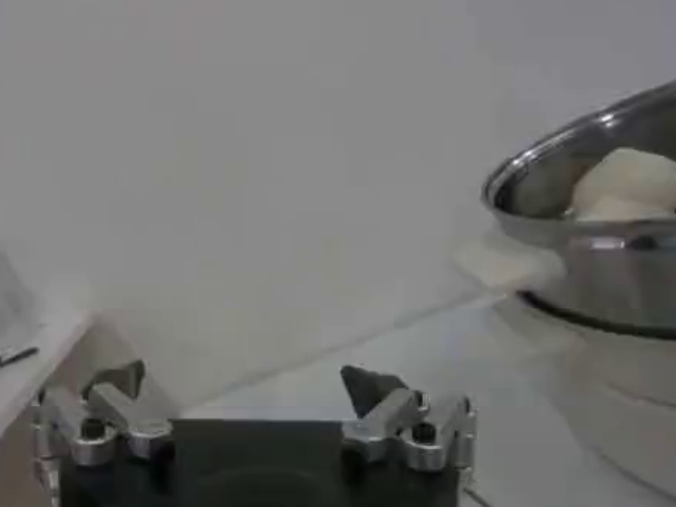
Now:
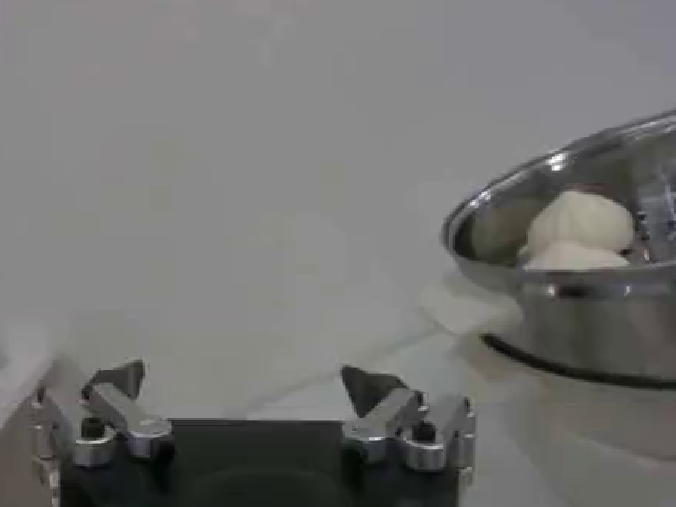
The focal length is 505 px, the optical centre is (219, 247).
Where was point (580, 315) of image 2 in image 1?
[624, 268]
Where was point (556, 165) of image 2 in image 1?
[608, 122]
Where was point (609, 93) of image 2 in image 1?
[669, 47]
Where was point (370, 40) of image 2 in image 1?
out of view
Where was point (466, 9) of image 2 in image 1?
out of view
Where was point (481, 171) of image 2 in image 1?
[523, 133]
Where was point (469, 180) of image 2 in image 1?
[510, 143]
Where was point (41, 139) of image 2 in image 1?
[78, 105]
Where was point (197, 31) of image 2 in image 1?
out of view
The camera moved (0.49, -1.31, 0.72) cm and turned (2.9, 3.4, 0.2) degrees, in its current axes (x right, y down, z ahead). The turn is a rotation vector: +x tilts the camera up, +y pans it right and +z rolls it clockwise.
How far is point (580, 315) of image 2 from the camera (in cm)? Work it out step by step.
Match in image 1: (624, 268)
Lens distortion: small
Without the rotation = (624, 268) rotated by (-2.9, -3.4, -0.2) degrees = (578, 291)
Shift in y = 291 - 315 = -24 px
Pixels from centre = 291 - 247 = 44 px
Depth = (focal length * move down - pixels from centre * move ahead) / shift = (505 * (-1.31) - 44 * 0.72) / (-24) = (-661.55 - 31.68) / (-24) = -693.23 / (-24) = 28.9 cm
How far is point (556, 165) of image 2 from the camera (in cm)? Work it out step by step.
Match in image 1: (608, 122)
Lens distortion: small
Without the rotation = (608, 122) rotated by (-2.9, -3.4, -0.2) degrees = (558, 152)
Shift in y = 152 - 165 = -13 px
Pixels from centre = 152 - 247 = -95 px
Depth = (focal length * move down - pixels from centre * move ahead) / shift = (505 * (-1.31) - (-95) * 0.72) / (-13) = (-661.55 - (-68.4)) / (-13) = -593.15 / (-13) = 45.6 cm
